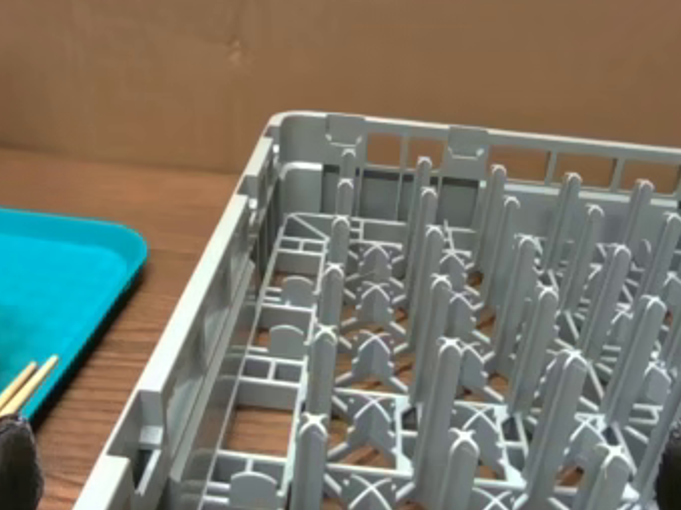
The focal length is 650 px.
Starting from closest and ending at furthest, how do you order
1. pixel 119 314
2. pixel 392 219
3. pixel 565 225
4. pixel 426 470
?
pixel 426 470
pixel 119 314
pixel 565 225
pixel 392 219

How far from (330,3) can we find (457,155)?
17.9 cm

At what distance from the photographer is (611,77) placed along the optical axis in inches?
21.86

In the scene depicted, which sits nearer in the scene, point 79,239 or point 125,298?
point 125,298

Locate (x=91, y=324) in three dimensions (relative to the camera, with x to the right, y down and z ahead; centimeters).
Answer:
(-14.8, 4.1, 39.1)

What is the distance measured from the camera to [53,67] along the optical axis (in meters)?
0.600

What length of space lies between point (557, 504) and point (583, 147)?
0.981 feet

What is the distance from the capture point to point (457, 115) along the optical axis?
58.5 cm

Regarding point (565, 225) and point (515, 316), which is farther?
point (565, 225)

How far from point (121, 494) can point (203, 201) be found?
1.330 feet

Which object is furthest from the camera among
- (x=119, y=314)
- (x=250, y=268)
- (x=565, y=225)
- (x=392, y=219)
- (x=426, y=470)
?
(x=392, y=219)

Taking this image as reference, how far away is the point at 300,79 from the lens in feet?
1.911

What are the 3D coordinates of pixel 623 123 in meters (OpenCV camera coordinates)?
(0.254, -0.118, 0.574)

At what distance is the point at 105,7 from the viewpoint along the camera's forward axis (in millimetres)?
566

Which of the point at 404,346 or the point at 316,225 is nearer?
the point at 404,346

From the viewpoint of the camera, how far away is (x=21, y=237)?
0.492m

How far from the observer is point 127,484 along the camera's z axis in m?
0.200

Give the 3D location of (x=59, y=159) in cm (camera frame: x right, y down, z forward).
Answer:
(-27.6, -9.4, 63.6)

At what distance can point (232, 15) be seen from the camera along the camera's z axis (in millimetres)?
559

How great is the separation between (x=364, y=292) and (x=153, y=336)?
5.63 inches

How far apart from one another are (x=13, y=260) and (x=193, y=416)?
0.890ft

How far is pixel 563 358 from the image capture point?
0.267 m

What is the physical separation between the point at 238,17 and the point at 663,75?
374mm
